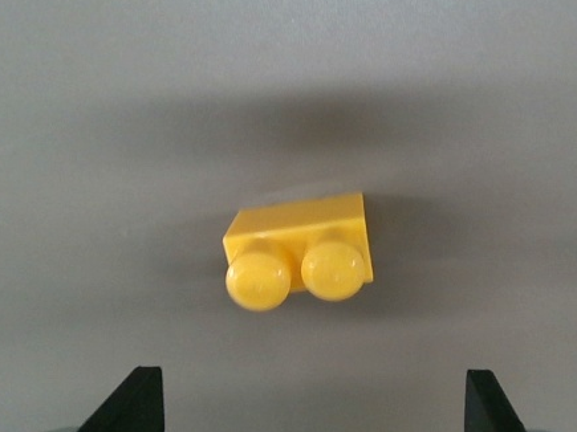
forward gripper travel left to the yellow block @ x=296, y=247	0.069 meters
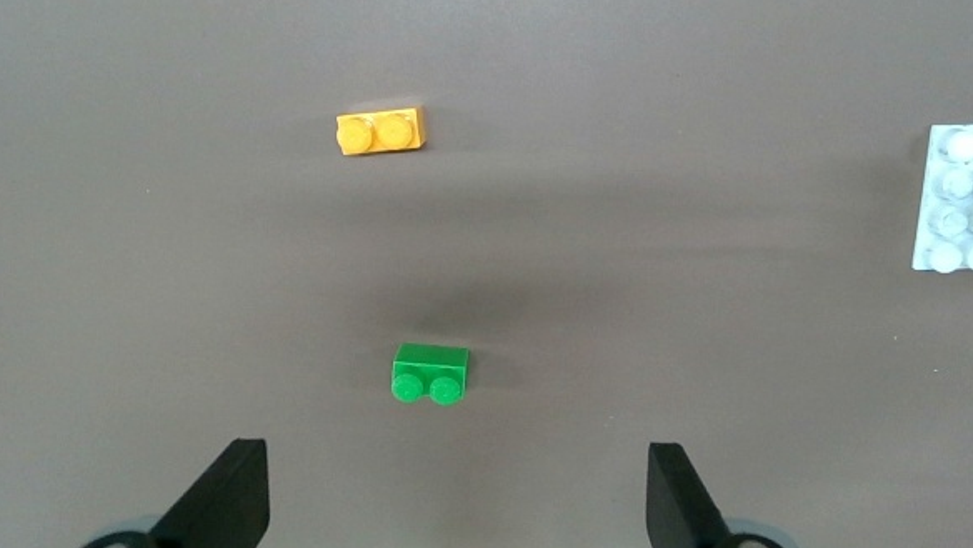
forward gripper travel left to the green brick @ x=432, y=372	0.381 meters
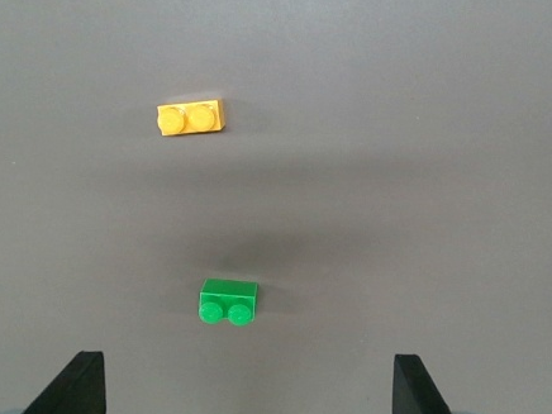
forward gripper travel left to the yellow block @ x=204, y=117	0.354 meters
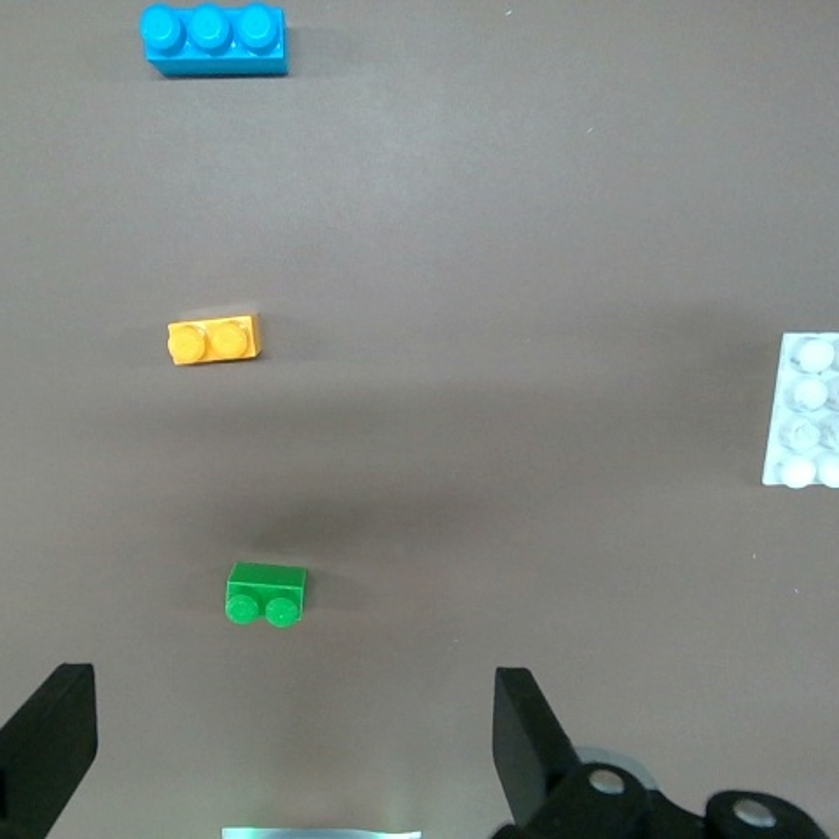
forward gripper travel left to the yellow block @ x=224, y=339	0.353 meters
